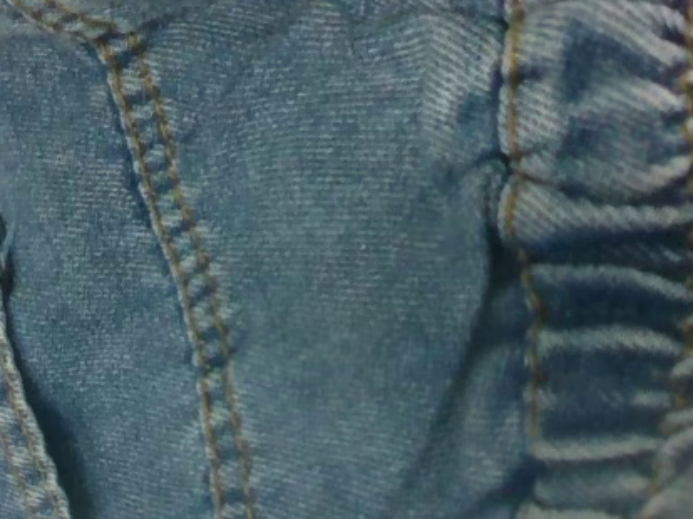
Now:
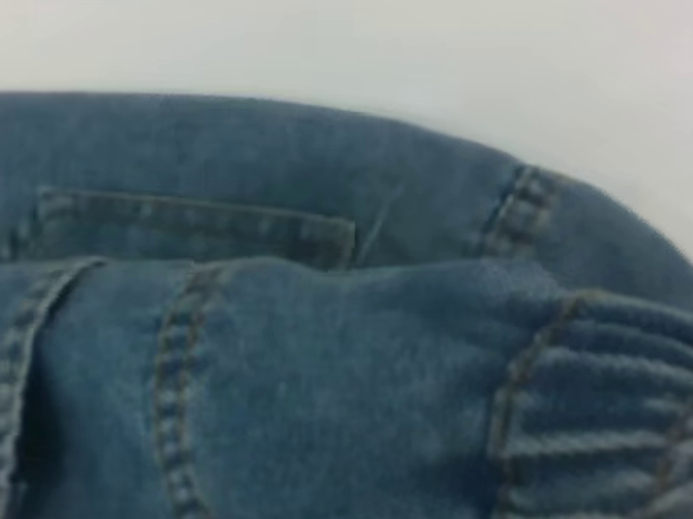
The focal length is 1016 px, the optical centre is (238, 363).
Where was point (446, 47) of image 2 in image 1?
out of view
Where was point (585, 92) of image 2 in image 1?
out of view
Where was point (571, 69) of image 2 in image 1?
out of view
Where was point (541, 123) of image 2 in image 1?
out of view
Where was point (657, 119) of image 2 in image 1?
out of view
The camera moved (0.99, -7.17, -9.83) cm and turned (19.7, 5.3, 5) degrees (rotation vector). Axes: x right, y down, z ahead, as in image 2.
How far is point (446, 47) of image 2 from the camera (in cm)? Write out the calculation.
Same point in image 1: out of view, so can't triangulate
Depth: about 27.6 cm
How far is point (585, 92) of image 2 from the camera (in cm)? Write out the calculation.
Same point in image 1: out of view, so can't triangulate
Depth: about 25.7 cm
